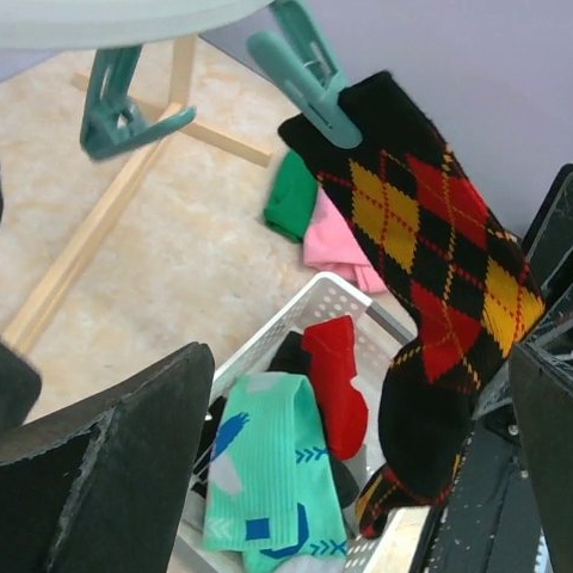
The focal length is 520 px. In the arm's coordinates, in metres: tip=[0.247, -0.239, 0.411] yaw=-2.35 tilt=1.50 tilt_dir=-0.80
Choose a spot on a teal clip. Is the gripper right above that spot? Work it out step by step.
Teal clip: at (303, 78)
Where the gripper would land: (213, 554)
Error right in the picture ≈ -0.029 m, after correcting for the viewing angle (in raw pixels, the point is right of the landing spot)
Error up in the picture ≈ 0.085 m
Picture right, in the arm's axes = (cos(yaw), sin(yaw)) = (cos(-2.35), sin(-2.35)) = (-0.703, -0.711)
Picture up, in the arm's axes = (-sin(yaw), cos(yaw)) = (0.711, -0.703)
Move = error right × picture right + error up × picture up = -0.029 × (-0.703, -0.711) + 0.085 × (0.711, -0.703) = (0.081, -0.039) m
Target = tip + move = (0.247, -0.239) + (0.081, -0.039) = (0.328, -0.278) m
Length of the move = √(0.081² + (-0.039)²) = 0.090 m
Lined up (within 0.02 m)? 0.090 ≥ 0.02, so no
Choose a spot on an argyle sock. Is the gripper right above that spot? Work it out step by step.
Argyle sock: at (429, 275)
Where the gripper would land: (213, 554)
Error right in the picture ≈ 0.044 m
Error up in the picture ≈ 0.065 m
Picture right, in the arm's axes = (cos(yaw), sin(yaw)) = (cos(-2.35), sin(-2.35)) = (-0.703, -0.711)
Picture up, in the arm's axes = (-sin(yaw), cos(yaw)) = (0.711, -0.703)
Move = error right × picture right + error up × picture up = 0.044 × (-0.703, -0.711) + 0.065 × (0.711, -0.703) = (0.015, -0.077) m
Target = tip + move = (0.247, -0.239) + (0.015, -0.077) = (0.262, -0.316) m
Length of the move = √(0.015² + (-0.077)²) = 0.078 m
Lined up (within 0.02 m)? 0.078 ≥ 0.02, so no
